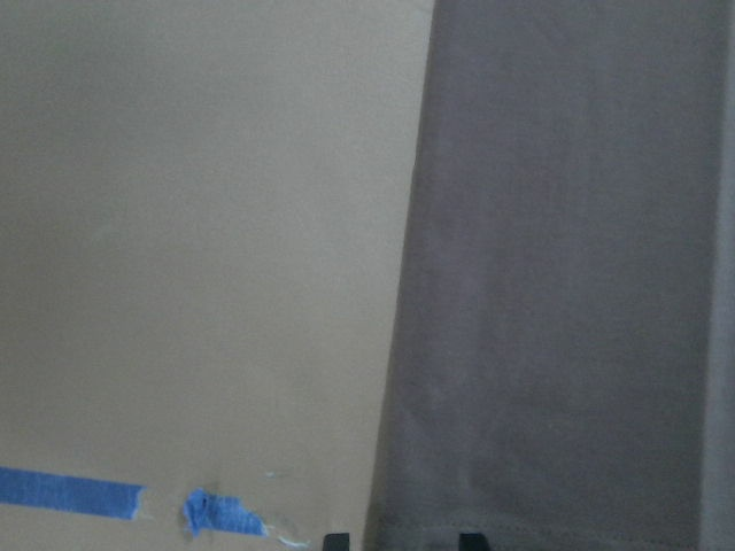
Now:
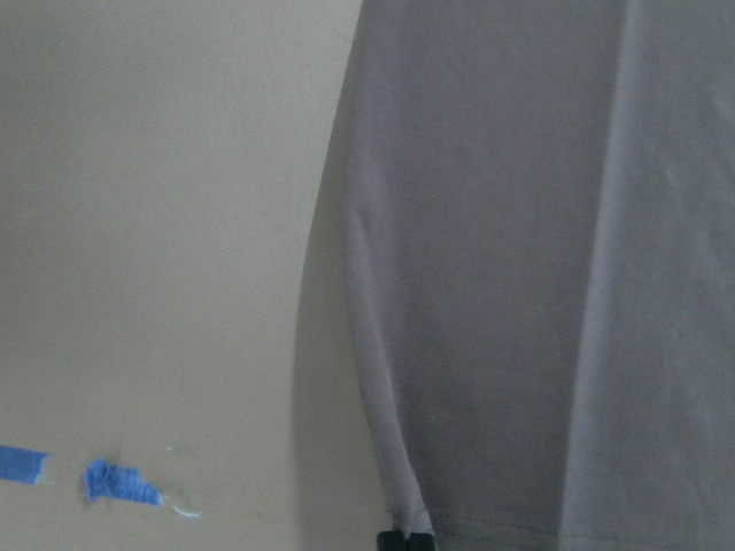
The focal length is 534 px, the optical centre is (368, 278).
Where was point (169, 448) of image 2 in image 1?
[269, 473]
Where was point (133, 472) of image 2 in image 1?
[234, 501]
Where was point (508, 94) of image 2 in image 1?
[608, 57]
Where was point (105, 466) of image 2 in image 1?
[204, 497]
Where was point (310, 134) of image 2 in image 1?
[394, 120]
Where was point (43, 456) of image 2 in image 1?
[138, 489]
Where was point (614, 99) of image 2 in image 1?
[728, 53]
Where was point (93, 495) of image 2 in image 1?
[195, 528]
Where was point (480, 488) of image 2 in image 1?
[609, 500]
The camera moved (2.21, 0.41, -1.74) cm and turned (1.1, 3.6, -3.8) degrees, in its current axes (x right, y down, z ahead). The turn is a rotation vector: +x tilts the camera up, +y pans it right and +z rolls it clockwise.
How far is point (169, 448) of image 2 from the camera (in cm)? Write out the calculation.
In image 1: (269, 473)
Lens distortion: small
Without the rotation = (269, 473) rotated by (-1.1, -3.6, 3.8) degrees = (220, 479)
Shift in x = 220 - 169 = 51 px
Pixels from centre = 220 - 368 = -148 px
Depth = (focal length × move right - pixels from centre × move ahead) / shift = (534 × 2.21 - (-148) × (-1.74)) / 51 = (1180.14 - 257.52) / 51 = 922.62 / 51 = 18.1 cm
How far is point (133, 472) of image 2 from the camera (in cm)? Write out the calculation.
In image 1: (234, 501)
Lens distortion: small
Without the rotation = (234, 501) rotated by (-1.1, -3.6, 3.8) degrees = (181, 507)
Shift in x = 181 - 133 = 48 px
Pixels from centre = 181 - 368 = -187 px
Depth = (focal length × move right - pixels from centre × move ahead) / shift = (534 × 2.21 - (-187) × (-1.74)) / 48 = (1180.14 - 325.38) / 48 = 854.76 / 48 = 17.8 cm
